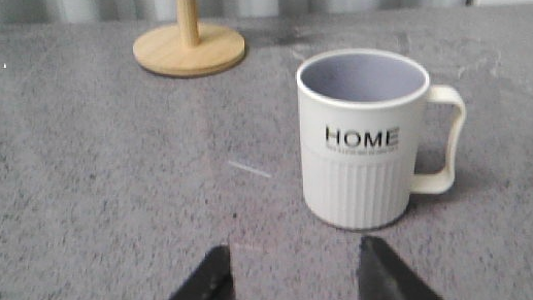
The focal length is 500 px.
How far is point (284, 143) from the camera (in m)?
0.419
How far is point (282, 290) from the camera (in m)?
0.288
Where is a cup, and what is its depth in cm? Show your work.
Position in the image: (341, 181)
Opposite edges: (378, 50), (388, 221)
Size in pixels = √((388 − 378)² + (221 − 50)²) = 171 px
Physical size ≈ 11.2 cm
Distance = focal length × physical size ÷ size in pixels = 500 × 11.2 ÷ 171 = 32.7 cm
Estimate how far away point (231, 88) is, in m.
0.506
